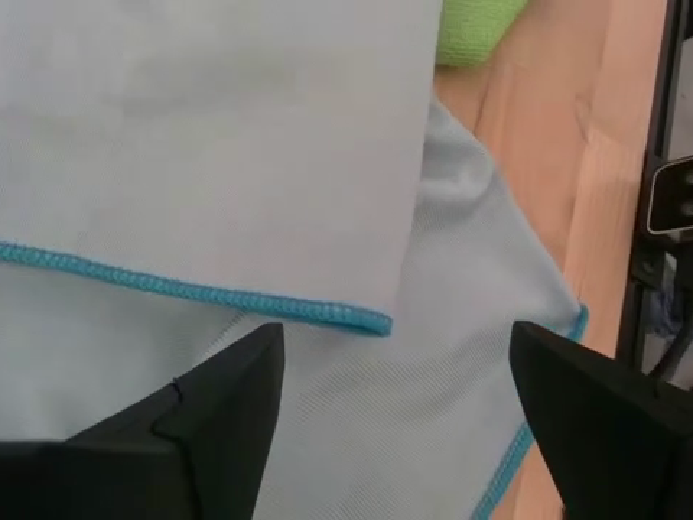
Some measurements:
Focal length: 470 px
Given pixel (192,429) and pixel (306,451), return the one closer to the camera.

Pixel (192,429)

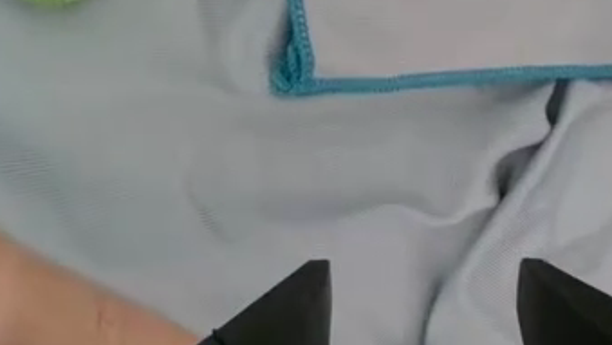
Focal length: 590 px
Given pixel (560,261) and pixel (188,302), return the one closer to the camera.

Pixel (188,302)

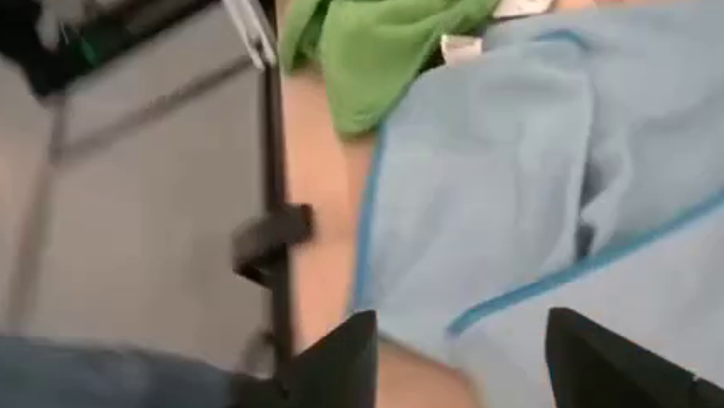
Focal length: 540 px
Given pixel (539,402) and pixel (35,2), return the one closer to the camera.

Pixel (539,402)

